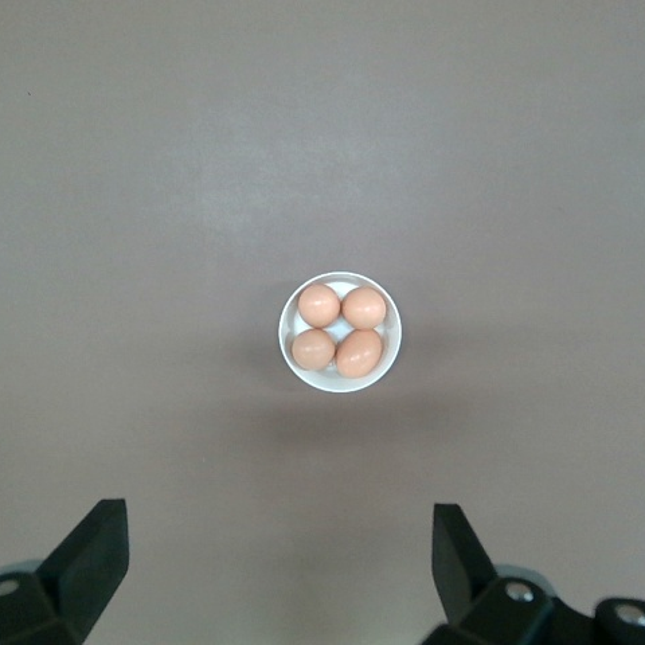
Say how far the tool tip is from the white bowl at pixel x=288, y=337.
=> 365 mm
